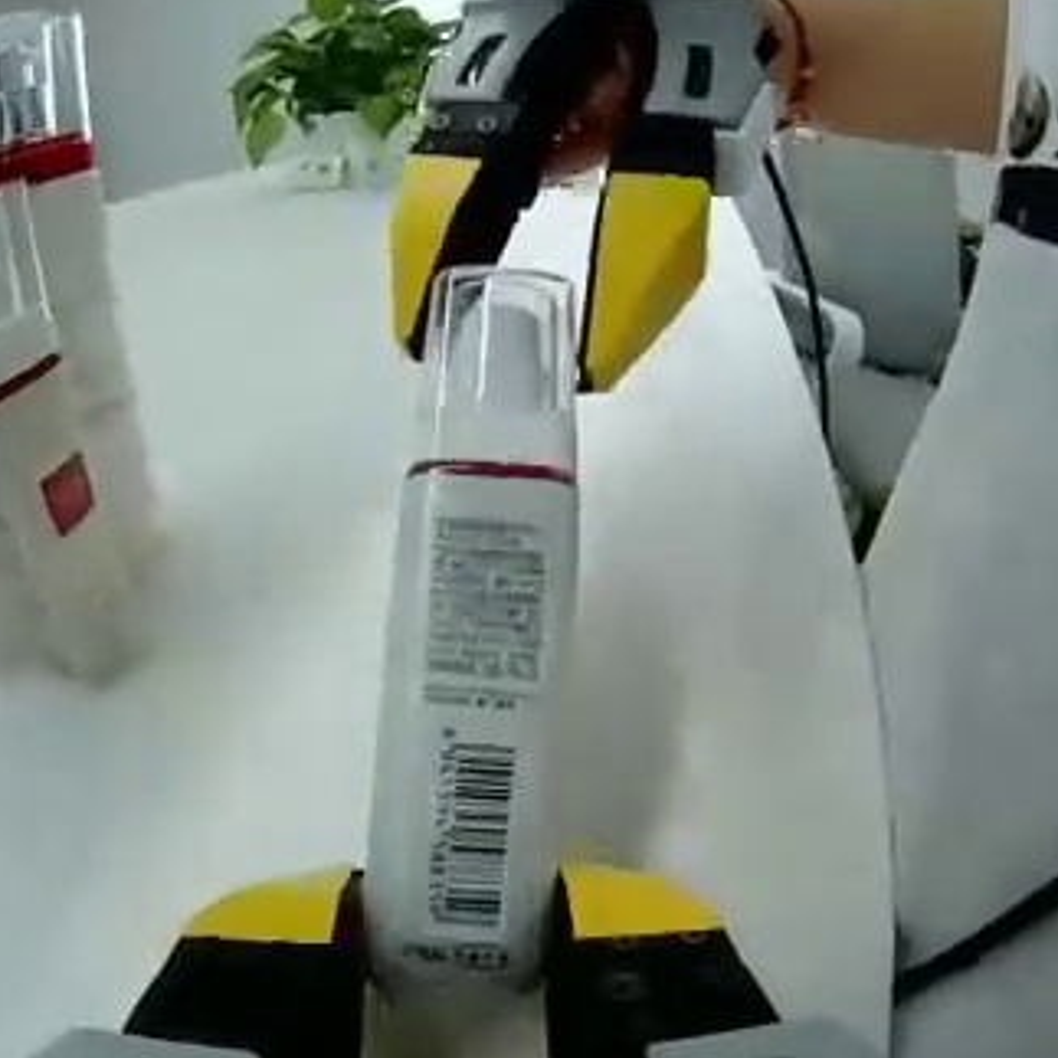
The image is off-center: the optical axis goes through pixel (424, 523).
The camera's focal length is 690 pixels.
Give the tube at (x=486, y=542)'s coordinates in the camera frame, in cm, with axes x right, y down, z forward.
0.8, -0.2, 10.3
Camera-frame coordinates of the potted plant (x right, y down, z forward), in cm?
-14.0, -72.8, 85.1
